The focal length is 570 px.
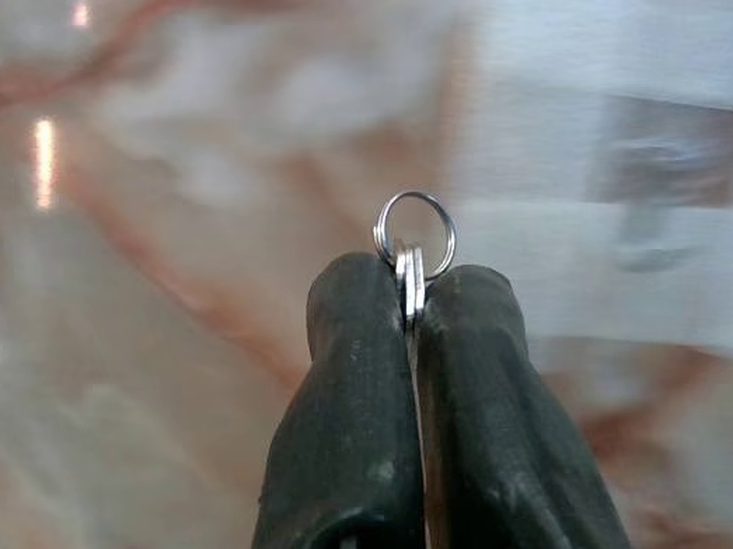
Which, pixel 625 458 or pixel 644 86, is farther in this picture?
pixel 625 458

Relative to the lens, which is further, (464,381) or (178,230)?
(178,230)

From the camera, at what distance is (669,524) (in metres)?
0.152

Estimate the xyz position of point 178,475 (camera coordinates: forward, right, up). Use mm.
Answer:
(173, -58, -62)

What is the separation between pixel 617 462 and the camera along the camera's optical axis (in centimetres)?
14.8

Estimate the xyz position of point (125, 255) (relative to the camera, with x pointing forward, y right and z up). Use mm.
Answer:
(153, -66, 5)

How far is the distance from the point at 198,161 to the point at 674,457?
14.3cm

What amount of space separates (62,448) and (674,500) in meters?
0.180

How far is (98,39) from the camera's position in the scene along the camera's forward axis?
137 millimetres

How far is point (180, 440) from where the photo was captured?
0.169 m

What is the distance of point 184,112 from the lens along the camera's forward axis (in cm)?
13.8

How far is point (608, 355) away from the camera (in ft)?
0.455

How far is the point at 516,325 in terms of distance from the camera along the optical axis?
0.079 m

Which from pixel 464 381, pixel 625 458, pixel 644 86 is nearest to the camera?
pixel 464 381

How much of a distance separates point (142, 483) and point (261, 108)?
0.122 m

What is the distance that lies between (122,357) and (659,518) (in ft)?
0.511

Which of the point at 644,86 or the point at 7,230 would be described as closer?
the point at 644,86

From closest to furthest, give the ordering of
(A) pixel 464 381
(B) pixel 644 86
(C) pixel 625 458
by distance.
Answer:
1. (A) pixel 464 381
2. (B) pixel 644 86
3. (C) pixel 625 458

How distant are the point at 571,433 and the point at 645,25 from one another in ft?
0.309

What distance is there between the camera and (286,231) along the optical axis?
14.3cm

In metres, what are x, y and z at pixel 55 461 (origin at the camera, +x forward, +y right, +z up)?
(0.180, -0.100, -0.060)

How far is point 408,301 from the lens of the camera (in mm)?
97

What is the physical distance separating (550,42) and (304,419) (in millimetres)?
98
